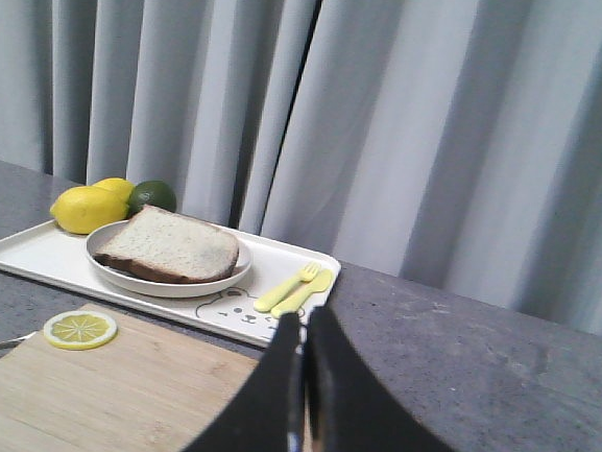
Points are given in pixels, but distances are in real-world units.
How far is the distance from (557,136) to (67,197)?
639 mm

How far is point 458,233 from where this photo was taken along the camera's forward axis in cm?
75.8

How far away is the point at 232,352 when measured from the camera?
47.3 cm

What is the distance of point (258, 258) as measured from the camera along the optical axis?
71.7cm

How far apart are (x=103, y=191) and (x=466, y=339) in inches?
19.75

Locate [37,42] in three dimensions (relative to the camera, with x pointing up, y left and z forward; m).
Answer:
(0.303, 0.435, 0.847)

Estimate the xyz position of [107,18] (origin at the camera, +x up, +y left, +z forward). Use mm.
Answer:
(325, 302, 799)

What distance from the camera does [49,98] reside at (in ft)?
2.912

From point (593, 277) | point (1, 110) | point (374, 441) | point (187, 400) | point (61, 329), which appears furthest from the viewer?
point (1, 110)

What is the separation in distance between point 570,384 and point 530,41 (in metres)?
0.423

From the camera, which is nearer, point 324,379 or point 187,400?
point 324,379

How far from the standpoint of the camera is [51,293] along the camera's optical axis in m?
0.542

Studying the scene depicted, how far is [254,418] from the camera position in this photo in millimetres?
74

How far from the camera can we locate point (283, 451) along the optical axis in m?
0.065

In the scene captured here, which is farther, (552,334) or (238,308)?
(552,334)

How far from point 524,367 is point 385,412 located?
0.567m

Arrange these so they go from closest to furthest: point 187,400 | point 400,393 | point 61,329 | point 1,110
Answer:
point 187,400 → point 61,329 → point 400,393 → point 1,110

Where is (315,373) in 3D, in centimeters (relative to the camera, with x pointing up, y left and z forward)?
(-2.5, -0.3, 9.0)

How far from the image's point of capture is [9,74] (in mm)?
856

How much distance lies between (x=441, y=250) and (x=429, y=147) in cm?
16.5

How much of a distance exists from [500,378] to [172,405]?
341 mm

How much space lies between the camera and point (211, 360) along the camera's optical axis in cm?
45.7

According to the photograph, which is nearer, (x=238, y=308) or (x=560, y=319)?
(x=238, y=308)
